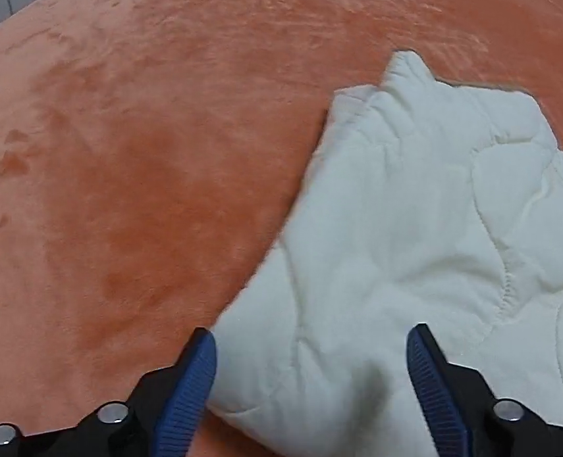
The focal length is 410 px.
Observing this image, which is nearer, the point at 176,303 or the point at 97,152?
the point at 176,303

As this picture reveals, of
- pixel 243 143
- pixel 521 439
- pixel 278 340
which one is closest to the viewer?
pixel 521 439

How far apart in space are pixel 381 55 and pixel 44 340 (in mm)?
350

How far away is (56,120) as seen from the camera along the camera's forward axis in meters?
0.231

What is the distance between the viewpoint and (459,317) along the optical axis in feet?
0.543

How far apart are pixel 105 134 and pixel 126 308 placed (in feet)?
0.379

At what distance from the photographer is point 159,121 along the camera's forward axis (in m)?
0.247

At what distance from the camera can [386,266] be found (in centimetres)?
17.2

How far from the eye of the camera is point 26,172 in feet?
0.674

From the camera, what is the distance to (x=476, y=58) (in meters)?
0.391

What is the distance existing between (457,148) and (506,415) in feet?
0.562

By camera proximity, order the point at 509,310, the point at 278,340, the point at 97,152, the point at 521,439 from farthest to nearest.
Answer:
1. the point at 97,152
2. the point at 509,310
3. the point at 278,340
4. the point at 521,439

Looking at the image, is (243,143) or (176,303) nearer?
(176,303)

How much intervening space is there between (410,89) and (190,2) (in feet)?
0.792

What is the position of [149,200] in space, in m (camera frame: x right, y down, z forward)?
(-0.072, -0.015, 0.213)

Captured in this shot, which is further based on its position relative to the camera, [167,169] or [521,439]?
[167,169]

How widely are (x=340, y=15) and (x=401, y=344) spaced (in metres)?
0.349

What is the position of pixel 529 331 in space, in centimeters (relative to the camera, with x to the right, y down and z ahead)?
(11.9, 5.1, 16.5)

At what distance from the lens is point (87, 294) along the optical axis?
0.582 ft

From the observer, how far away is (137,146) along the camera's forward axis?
231mm

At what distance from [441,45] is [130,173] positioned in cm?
35.4

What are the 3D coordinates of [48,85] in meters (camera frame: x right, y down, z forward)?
(-0.172, -0.103, 0.247)

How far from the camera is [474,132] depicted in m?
0.219
